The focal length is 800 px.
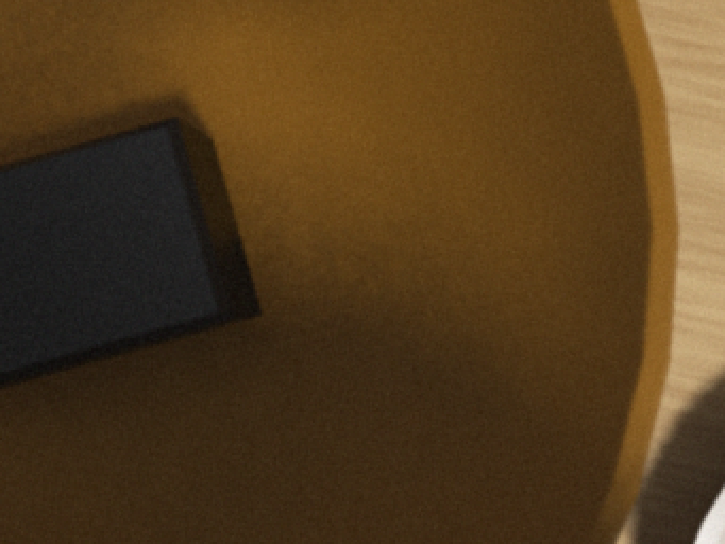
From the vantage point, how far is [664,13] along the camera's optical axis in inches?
5.40

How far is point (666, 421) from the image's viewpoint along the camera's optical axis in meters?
0.14

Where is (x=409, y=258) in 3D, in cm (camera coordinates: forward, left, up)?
(13.1, -0.8, 0.2)

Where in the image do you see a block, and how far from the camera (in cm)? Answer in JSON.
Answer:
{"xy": [43, 264], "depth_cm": 12.3}

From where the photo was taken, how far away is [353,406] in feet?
0.44

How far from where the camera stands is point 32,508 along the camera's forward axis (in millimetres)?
142

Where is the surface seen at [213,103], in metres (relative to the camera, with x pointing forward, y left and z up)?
(0.142, 0.025, 0.029)

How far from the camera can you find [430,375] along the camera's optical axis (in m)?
0.12

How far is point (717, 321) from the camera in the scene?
13.4 cm

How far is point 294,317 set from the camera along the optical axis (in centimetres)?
13.9

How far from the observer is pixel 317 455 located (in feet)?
0.44
